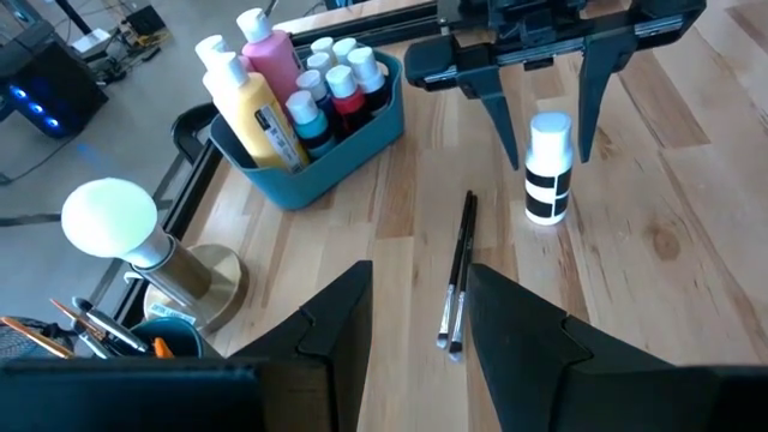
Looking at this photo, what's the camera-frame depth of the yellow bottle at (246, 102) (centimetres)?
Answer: 33.5 centimetres
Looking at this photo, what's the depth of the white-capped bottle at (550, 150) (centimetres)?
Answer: 27.3 centimetres
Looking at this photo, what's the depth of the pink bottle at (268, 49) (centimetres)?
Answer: 37.6 centimetres
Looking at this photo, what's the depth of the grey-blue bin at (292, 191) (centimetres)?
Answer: 39.5 centimetres
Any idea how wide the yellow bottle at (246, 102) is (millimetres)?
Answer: 48 millimetres
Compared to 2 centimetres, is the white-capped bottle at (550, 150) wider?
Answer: yes
